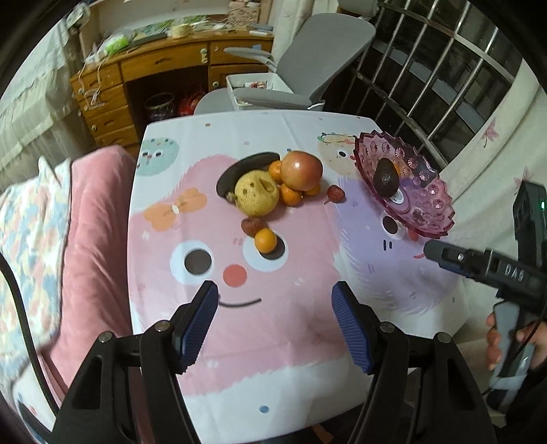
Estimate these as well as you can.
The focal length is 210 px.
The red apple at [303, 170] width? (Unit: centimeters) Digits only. 7
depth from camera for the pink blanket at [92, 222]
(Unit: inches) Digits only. 16
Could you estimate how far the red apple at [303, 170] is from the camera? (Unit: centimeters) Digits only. 30
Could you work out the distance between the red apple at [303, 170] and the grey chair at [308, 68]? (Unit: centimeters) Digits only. 61
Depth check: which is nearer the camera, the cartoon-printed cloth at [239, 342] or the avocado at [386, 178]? cartoon-printed cloth
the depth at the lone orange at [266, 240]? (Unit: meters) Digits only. 0.29
